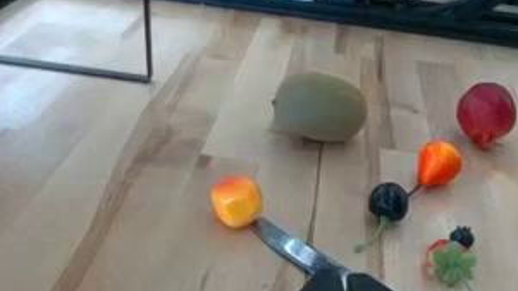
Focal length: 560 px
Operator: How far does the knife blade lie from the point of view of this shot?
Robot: The photo places the knife blade at a depth of 0.328 meters.
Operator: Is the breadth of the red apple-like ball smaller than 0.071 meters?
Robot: yep
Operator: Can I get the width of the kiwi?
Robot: The width of the kiwi is 0.070 meters.
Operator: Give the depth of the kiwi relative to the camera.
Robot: The kiwi appears at a camera distance of 0.414 meters.
